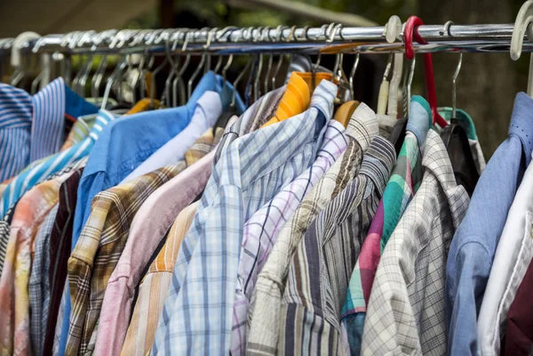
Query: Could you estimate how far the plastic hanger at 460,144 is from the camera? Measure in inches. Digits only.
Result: 53.7
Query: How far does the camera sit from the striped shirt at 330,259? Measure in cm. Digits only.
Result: 115.9
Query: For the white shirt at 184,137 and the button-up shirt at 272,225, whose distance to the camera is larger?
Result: white shirt
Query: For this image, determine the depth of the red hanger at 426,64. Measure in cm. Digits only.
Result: 140.6
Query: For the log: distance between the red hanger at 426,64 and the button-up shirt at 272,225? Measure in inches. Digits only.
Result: 15.9
